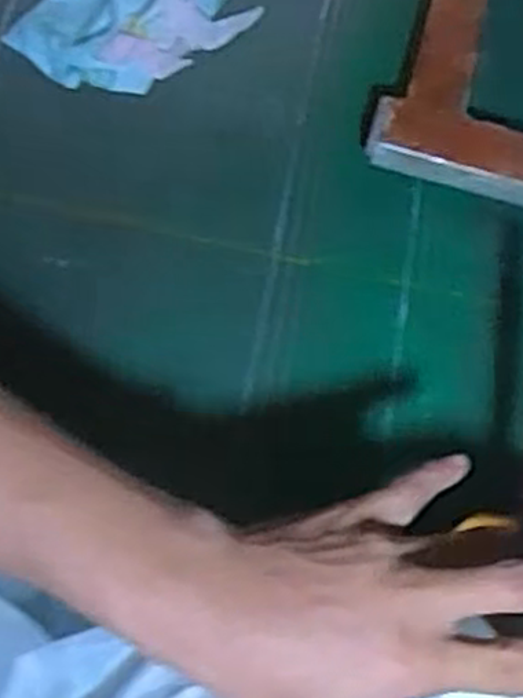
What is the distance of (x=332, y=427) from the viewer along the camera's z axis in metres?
0.599

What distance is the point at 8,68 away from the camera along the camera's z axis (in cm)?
65.4

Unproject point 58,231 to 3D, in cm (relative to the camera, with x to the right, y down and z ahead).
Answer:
(-12.9, -7.5, 62.6)

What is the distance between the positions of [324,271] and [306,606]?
0.941 ft

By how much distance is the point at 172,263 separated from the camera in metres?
0.627

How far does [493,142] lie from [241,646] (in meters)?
0.374

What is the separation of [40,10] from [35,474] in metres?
0.389

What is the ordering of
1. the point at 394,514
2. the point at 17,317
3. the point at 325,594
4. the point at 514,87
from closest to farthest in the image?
the point at 325,594 < the point at 394,514 < the point at 17,317 < the point at 514,87

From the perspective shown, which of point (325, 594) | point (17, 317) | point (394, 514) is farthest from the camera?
point (17, 317)

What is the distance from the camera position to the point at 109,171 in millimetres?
647

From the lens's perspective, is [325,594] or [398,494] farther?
[398,494]

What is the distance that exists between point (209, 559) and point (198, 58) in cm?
39.8

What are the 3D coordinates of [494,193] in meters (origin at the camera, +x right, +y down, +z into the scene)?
(0.152, -0.101, 0.625)

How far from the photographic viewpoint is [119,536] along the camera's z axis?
393 mm

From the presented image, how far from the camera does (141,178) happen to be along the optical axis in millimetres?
647

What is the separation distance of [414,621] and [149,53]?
0.422m

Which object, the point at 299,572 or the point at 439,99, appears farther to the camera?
the point at 439,99

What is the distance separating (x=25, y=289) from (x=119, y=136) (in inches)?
4.88

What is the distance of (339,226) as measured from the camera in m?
0.636

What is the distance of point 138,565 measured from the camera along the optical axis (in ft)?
1.281

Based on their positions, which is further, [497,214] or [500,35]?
[500,35]

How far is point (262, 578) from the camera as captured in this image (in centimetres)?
38.9

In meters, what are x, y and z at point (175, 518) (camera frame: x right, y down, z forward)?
(-0.034, 0.066, 0.400)
